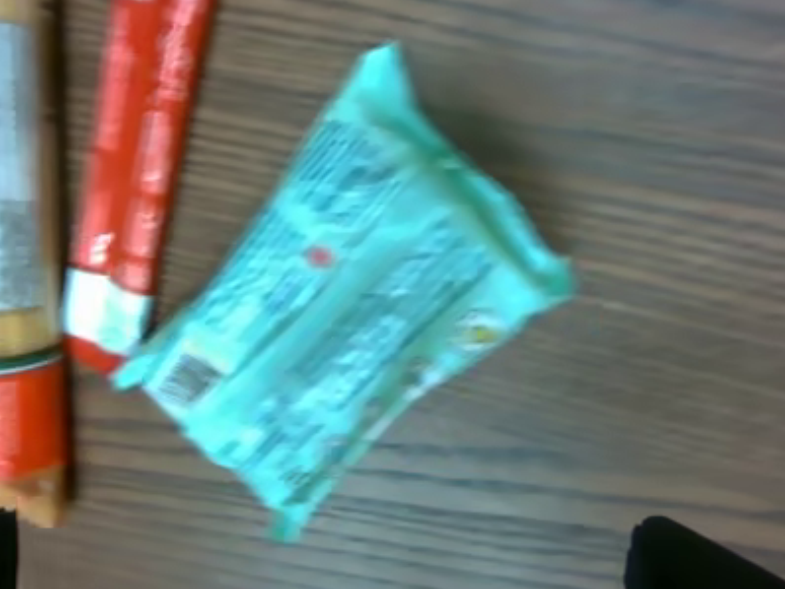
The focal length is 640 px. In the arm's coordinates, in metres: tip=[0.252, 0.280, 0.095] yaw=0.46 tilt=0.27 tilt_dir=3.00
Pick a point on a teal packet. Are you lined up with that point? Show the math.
Teal packet: pixel (342, 274)
Spot straight below the gripper: (392, 364)
Error right in the image ≈ -0.014 m
Error up in the image ≈ 0.024 m
Image right, in the arm's axes = (cos(yaw), sin(yaw)) = (cos(0.46), sin(0.46)) = (0.896, 0.444)
Image up, in the arm's axes = (-sin(yaw), cos(yaw)) = (-0.444, 0.896)
Move = error right × image right + error up × image up = -0.014 × (0.896, 0.444) + 0.024 × (-0.444, 0.896) = (-0.023, 0.015) m
New position = tip + move = (0.252, 0.280) + (-0.023, 0.015) = (0.229, 0.295) m
Length of the move = √((-0.023)² + 0.015²) = 0.027 m
Lined up (within 0.02 m)? 0.027 ≥ 0.02, so no
